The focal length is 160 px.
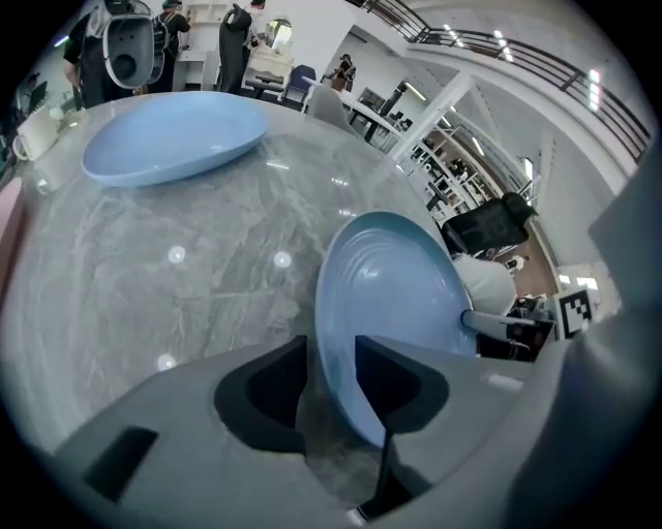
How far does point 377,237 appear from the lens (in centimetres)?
15.8

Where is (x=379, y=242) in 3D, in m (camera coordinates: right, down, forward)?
(0.051, -0.018, 0.159)

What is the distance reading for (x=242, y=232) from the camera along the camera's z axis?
12.5 centimetres

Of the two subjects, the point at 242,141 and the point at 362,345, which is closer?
the point at 362,345

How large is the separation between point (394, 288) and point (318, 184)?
0.162 m

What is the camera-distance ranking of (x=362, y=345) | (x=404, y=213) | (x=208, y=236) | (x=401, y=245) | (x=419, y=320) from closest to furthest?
(x=362, y=345) < (x=208, y=236) < (x=419, y=320) < (x=401, y=245) < (x=404, y=213)

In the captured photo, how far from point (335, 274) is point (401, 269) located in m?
0.084

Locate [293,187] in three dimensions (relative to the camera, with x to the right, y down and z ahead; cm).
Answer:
(-4.5, -8.7, 17.5)

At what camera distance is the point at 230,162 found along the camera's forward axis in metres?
0.147

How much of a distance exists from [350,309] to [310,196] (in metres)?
0.136

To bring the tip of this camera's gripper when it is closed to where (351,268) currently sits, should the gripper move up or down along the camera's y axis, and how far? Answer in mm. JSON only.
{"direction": "up", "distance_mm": 46}

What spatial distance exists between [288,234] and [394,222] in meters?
0.115

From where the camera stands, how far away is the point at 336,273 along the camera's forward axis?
0.431 feet

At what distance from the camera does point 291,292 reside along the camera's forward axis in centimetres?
12.3

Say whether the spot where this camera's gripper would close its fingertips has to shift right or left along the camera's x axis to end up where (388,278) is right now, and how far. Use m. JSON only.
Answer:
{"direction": "right", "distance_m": 0.052}

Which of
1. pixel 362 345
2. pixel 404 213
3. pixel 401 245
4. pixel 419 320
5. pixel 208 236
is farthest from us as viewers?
pixel 404 213

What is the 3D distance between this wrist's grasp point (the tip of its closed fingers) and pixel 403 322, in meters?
0.077

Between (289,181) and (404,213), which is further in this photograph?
(404,213)

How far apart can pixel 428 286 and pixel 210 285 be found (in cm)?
22.5

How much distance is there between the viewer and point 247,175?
6.04 inches

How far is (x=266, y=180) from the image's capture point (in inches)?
6.37

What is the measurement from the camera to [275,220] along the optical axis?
0.476ft

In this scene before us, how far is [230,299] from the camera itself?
10.0 centimetres

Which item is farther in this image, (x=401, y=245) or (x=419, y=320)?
(x=401, y=245)

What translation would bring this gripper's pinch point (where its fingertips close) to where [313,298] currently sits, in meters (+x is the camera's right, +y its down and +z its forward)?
(-0.022, -0.021, 0.020)

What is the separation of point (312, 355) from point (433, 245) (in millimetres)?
191

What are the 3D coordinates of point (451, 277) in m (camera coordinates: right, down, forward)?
(0.165, 0.024, 0.183)
